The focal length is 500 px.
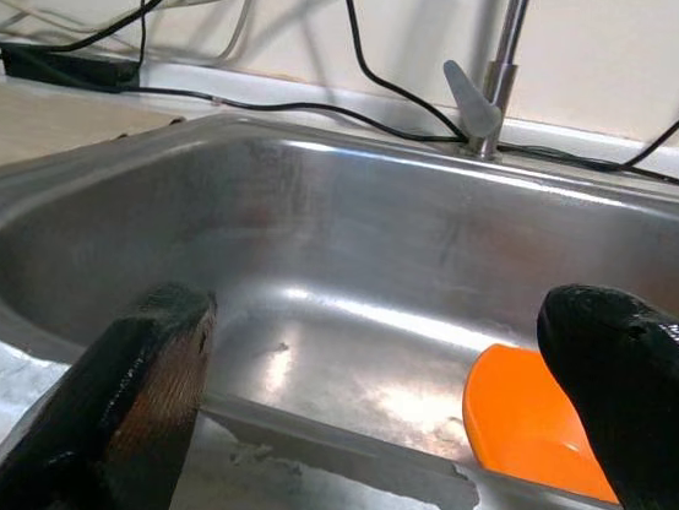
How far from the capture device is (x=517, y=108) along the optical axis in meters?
0.511

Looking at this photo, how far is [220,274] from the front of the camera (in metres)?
0.446

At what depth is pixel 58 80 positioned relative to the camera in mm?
536

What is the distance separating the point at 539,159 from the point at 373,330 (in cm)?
24.6

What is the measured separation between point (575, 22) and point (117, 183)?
43.7 centimetres

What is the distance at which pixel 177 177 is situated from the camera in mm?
369

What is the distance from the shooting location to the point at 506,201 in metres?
0.444

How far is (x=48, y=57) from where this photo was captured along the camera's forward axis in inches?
20.95

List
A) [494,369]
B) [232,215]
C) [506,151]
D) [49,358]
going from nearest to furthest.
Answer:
[49,358] → [494,369] → [232,215] → [506,151]

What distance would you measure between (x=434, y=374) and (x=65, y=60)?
506 millimetres

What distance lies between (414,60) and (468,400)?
0.354 m

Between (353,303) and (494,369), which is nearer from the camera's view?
(494,369)

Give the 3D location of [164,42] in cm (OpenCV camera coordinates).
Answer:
(-20.2, -24.5, 56.5)

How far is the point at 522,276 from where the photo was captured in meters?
0.463

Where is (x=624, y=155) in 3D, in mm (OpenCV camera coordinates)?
(287, -101, 493)

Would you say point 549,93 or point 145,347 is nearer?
point 145,347

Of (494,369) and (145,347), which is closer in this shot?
(145,347)

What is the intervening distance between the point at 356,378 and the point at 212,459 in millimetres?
342

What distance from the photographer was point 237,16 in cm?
54.0

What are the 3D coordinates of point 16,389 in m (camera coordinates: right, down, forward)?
(-0.073, 0.030, 0.110)

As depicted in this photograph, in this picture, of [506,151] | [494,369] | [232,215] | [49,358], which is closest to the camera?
[49,358]

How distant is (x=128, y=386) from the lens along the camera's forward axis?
6.3cm

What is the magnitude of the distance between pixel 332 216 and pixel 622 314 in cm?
40.2
